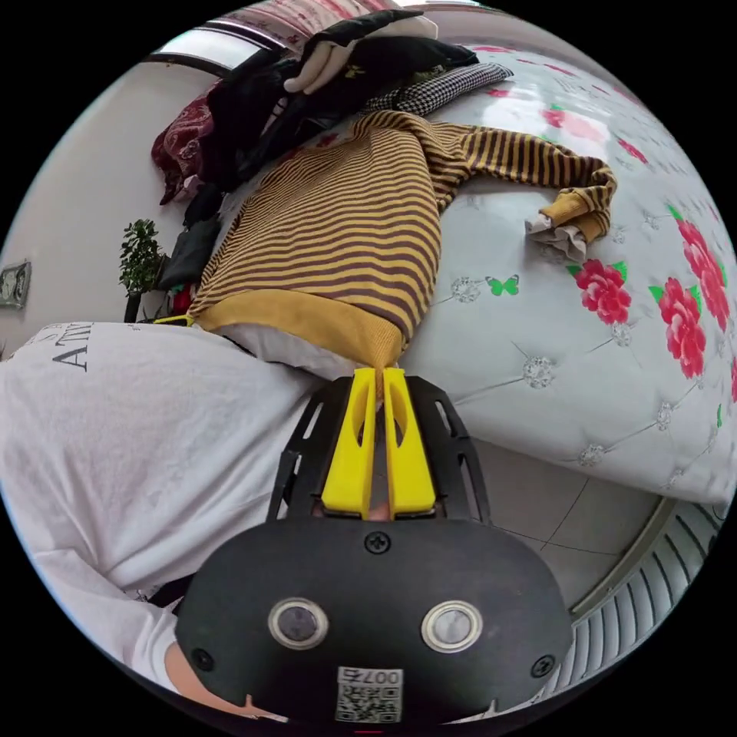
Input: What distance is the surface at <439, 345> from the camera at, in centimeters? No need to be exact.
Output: 18 centimeters
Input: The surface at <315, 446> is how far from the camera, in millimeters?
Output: 76 millimeters
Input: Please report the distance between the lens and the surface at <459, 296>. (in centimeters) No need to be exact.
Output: 17 centimeters
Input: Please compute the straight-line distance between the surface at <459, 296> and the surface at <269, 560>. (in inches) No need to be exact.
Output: 8 inches
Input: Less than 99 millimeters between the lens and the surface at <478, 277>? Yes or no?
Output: No
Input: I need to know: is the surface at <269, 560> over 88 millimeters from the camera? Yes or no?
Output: No
